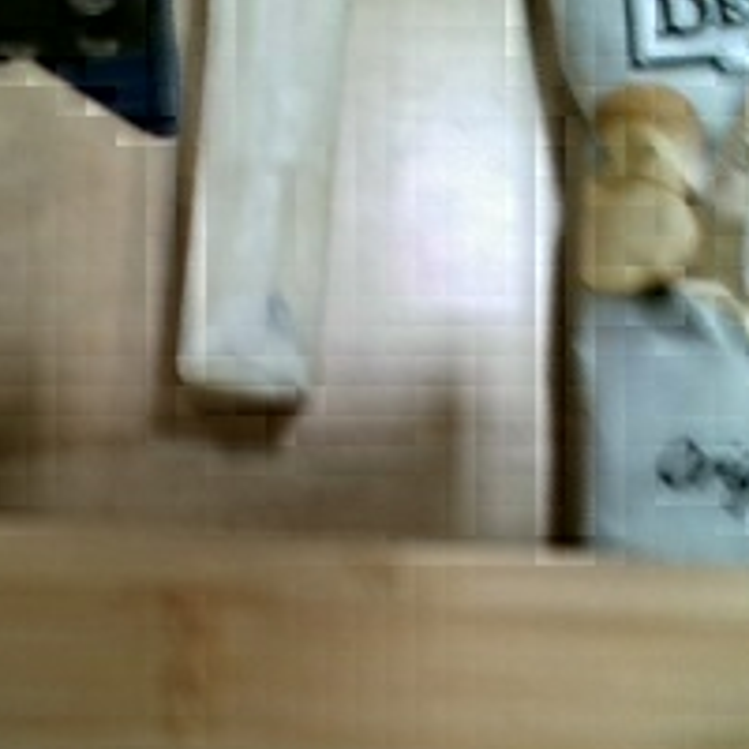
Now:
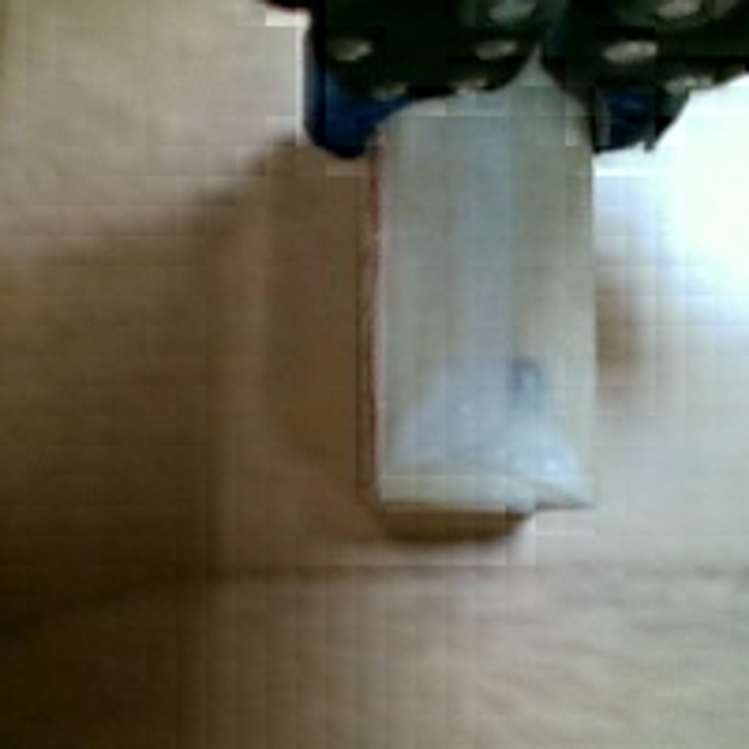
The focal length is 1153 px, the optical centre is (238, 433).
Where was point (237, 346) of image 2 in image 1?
[50, 286]
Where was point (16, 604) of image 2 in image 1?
out of view
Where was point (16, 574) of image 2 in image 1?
out of view
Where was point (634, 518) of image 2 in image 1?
[324, 398]
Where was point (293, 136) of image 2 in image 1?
[86, 138]
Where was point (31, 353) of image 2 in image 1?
out of view
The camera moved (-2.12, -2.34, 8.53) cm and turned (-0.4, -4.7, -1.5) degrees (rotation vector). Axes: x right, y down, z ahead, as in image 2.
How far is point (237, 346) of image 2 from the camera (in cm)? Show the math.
Same point in image 1: (50, 286)
Lens distortion: small
With the camera's turn undone = (50, 286) rotated by (0.4, 4.7, 1.5) degrees = (150, 276)
Disparity in x = 150 - 237 = -87 px
Pixels from centre = 150 - 238 = -88 px
Depth = (focal length * move right - pixels from centre * move ahead) / disparity = (1153 * (-2.12) - (-88) * 8.53) / (-87) = (-2444.36 - (-750.64)) / (-87) = -1693.72 / (-87) = 19.5 cm
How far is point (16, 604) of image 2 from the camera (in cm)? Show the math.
Same point in image 1: out of view, so can't triangulate
Depth by eye ≈ 19.4 cm
